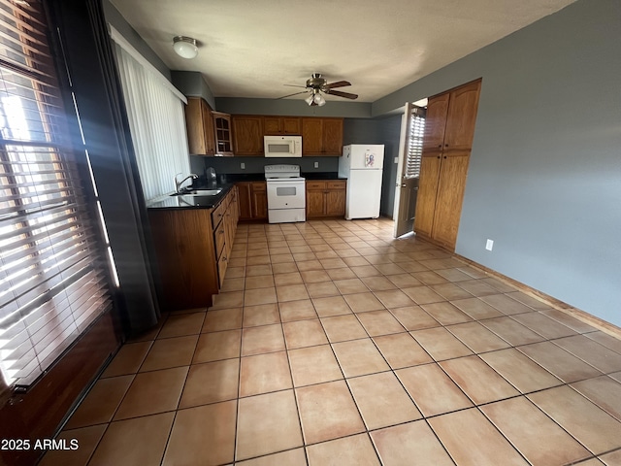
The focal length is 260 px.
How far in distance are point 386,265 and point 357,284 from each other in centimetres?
67

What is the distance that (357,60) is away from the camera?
10.1ft

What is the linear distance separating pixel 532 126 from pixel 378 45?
166 cm

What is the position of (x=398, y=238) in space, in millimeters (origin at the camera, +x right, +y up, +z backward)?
(1441, -88, -4230)

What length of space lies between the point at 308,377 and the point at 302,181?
4.02m

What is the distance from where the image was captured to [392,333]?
1920mm

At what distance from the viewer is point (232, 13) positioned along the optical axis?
2098mm

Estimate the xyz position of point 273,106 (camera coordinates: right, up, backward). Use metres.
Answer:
(-0.73, 2.48, -5.05)

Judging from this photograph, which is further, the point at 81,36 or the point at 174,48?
the point at 174,48

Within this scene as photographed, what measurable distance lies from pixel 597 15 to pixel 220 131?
15.1 feet

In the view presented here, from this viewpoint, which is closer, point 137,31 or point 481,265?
point 137,31

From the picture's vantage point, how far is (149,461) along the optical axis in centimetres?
109

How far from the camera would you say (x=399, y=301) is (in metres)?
2.36

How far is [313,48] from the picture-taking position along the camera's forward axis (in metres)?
2.75

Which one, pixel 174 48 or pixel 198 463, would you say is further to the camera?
pixel 174 48

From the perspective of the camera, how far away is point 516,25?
7.52 feet

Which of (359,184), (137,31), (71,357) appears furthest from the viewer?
(359,184)

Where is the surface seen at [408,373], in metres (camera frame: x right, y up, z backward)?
(0.60, -0.85, -1.56)

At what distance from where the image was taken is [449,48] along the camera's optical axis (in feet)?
8.95

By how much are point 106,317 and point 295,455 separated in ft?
4.67

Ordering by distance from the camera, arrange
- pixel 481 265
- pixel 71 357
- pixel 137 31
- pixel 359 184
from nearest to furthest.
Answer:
1. pixel 71 357
2. pixel 137 31
3. pixel 481 265
4. pixel 359 184

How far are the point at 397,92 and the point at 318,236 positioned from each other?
278cm

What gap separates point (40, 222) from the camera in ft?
4.04
